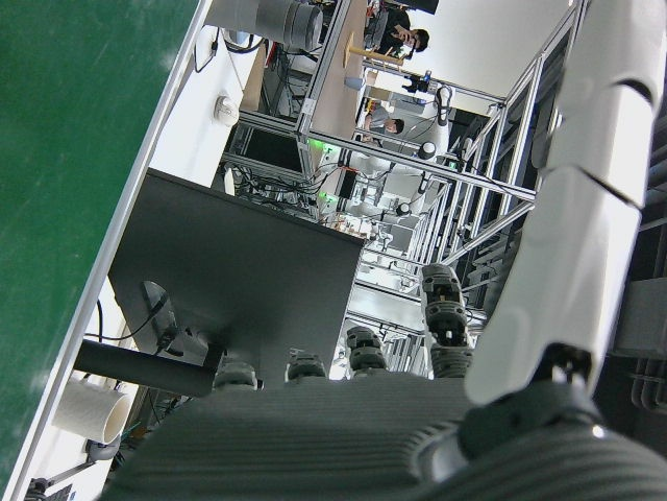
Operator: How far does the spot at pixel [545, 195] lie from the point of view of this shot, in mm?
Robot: Estimated at 80 mm.
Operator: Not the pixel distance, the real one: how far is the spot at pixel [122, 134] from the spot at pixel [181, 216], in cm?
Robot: About 27 cm, straight-line.
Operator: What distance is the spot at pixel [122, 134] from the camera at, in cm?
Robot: It's about 24 cm away.
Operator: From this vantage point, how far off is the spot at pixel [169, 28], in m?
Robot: About 0.25 m from the camera.
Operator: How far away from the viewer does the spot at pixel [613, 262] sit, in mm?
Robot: Estimated at 72 mm.
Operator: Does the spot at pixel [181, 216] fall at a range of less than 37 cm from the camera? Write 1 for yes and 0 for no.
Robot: 0
